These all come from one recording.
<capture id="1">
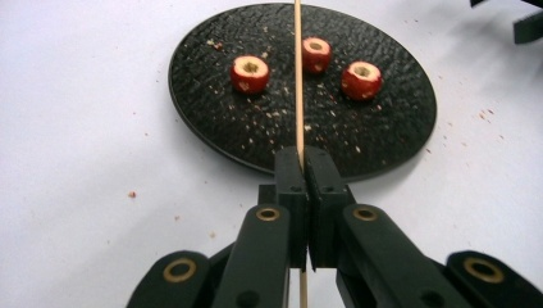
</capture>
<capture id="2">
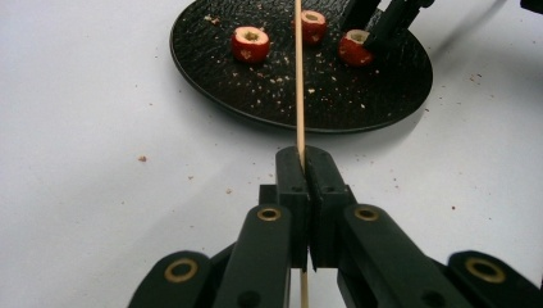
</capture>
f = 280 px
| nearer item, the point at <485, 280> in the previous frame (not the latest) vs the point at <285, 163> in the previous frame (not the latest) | point at <485, 280> in the previous frame (not the latest) |
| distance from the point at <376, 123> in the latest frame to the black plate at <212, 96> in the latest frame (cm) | 10.4 |
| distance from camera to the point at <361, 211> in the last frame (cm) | 7.1 |
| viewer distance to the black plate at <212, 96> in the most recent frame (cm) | 17.1 |
